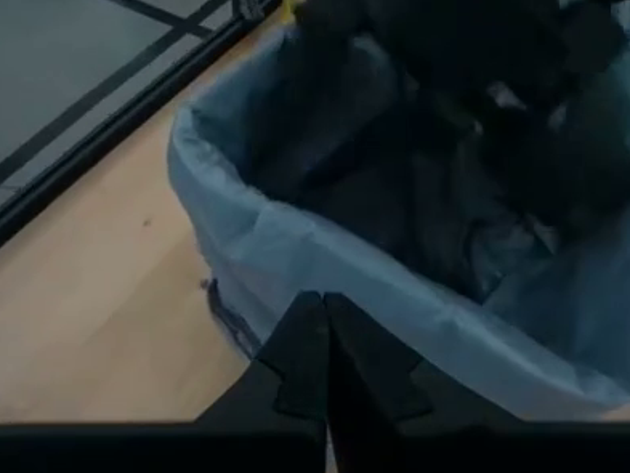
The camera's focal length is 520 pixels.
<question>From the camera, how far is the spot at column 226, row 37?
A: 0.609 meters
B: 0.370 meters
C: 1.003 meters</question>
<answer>A: 0.609 meters</answer>
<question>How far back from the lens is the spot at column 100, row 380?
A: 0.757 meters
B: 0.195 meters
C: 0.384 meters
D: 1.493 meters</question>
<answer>C: 0.384 meters</answer>
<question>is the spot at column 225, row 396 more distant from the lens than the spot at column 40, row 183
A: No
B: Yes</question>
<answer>A: No</answer>
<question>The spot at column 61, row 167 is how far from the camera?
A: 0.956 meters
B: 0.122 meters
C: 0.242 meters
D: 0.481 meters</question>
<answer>D: 0.481 meters</answer>
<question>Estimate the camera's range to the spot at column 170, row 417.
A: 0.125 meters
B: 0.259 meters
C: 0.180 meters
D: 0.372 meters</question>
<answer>D: 0.372 meters</answer>
